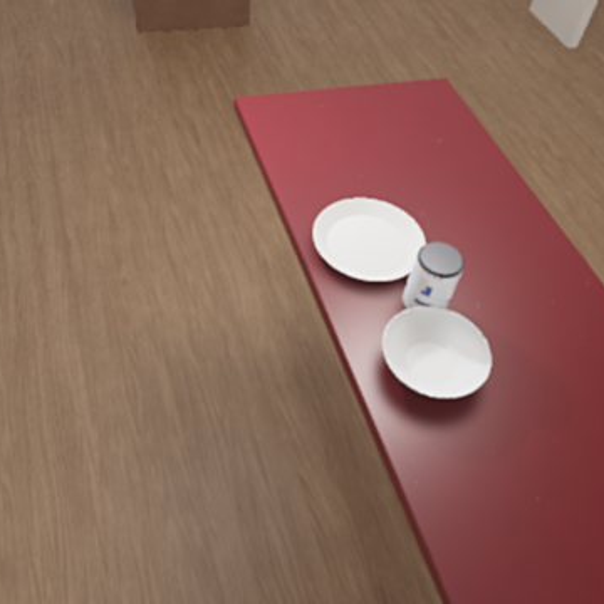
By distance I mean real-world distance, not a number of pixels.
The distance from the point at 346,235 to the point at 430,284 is 220mm.
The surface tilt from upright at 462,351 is 57°.
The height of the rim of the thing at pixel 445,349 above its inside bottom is 37mm.
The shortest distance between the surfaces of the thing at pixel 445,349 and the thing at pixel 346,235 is 80mm.
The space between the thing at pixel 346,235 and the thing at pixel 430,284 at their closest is 14mm.
